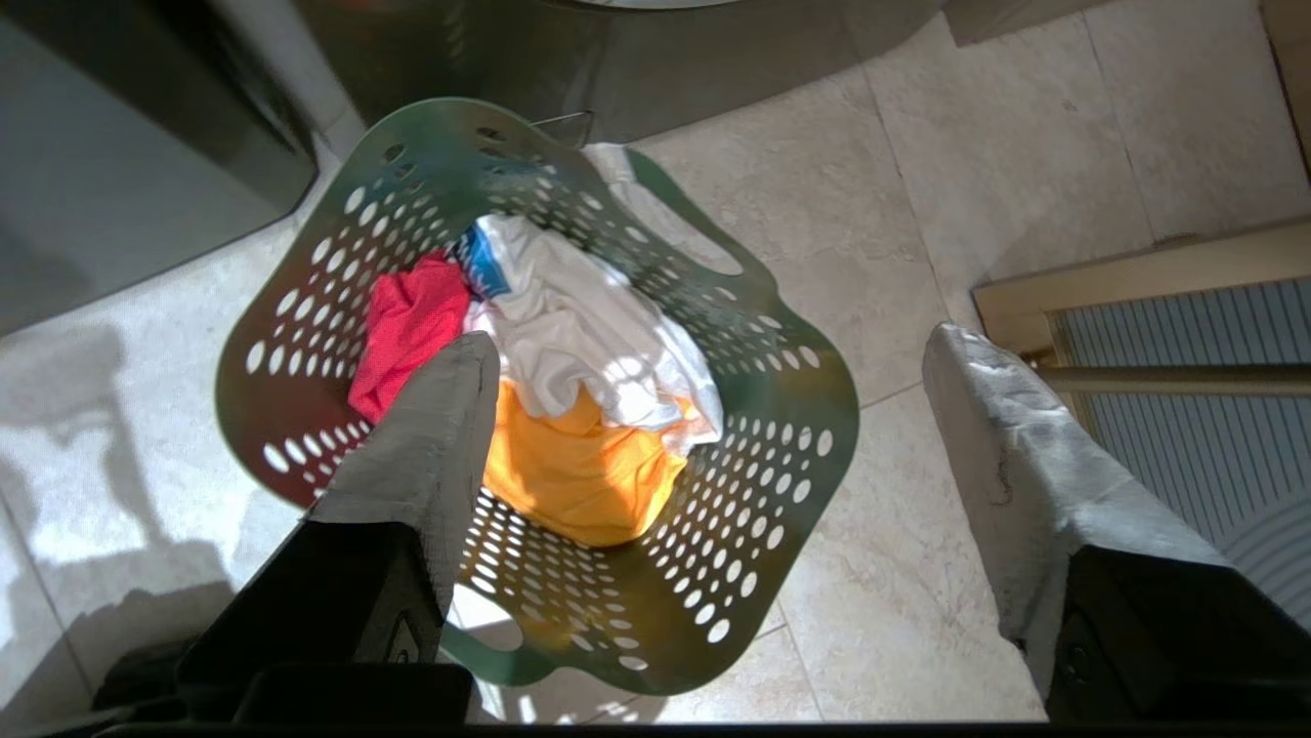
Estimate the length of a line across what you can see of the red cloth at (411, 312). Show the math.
Real size ≈ 12.4 cm
Edge pixels: (355, 374), (457, 264)
Size in pixels = √((457 − 355)² + (374 − 264)²) = 150 px
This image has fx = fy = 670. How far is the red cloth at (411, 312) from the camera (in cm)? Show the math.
Depth = focal length × real size / size in pixels = 670 × 12.4 / 150 = 55.4 cm
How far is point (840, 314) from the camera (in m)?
0.779
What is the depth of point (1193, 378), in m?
0.540
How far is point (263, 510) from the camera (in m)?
0.644
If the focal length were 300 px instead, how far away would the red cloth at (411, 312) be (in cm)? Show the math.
Depth = focal length × real size / size in pixels = 300 × 12.4 / 150 = 24.8 cm
